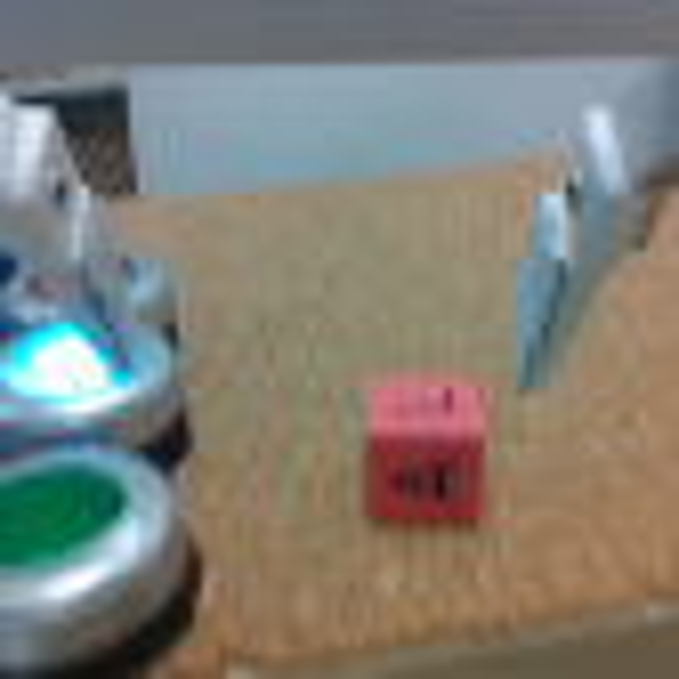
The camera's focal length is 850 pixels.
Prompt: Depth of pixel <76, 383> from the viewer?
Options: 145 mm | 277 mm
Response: 277 mm

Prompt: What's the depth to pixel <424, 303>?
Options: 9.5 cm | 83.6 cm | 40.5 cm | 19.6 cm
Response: 40.5 cm

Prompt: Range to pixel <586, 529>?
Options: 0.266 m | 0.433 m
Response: 0.266 m

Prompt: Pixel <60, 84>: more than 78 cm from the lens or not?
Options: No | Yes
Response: Yes

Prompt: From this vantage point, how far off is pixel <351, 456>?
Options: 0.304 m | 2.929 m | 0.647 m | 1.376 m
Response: 0.304 m

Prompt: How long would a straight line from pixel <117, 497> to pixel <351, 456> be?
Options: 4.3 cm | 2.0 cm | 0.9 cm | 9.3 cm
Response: 9.3 cm

